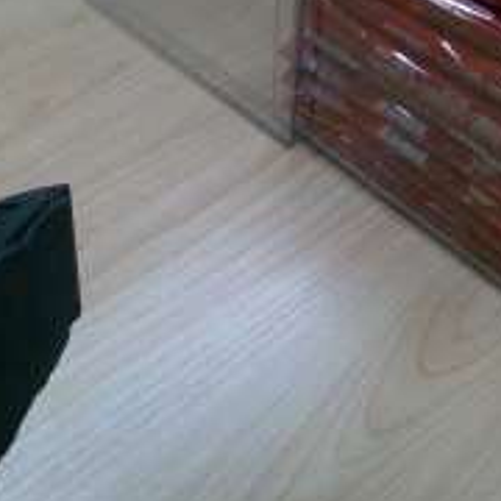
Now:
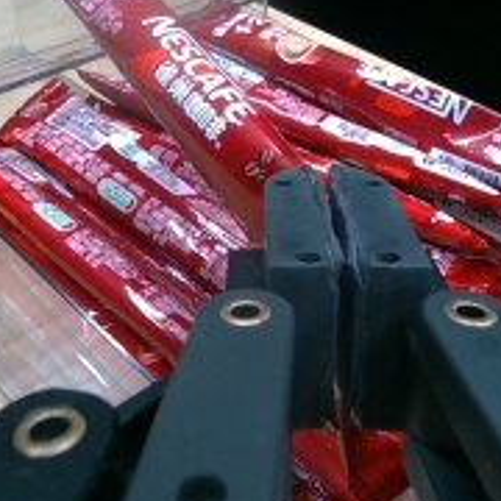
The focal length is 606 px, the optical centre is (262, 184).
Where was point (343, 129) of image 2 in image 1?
out of view
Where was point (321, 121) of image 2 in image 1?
out of view
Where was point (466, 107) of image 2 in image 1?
out of view
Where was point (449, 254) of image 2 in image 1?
out of view
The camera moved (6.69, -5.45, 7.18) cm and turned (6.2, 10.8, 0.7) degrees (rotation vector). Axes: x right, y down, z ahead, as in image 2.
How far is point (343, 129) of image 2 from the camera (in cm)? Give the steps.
Same point in image 1: out of view, so can't triangulate
Depth ≈ 18.1 cm
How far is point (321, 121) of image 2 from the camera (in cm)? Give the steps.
Same point in image 1: out of view, so can't triangulate
Depth ≈ 18.3 cm
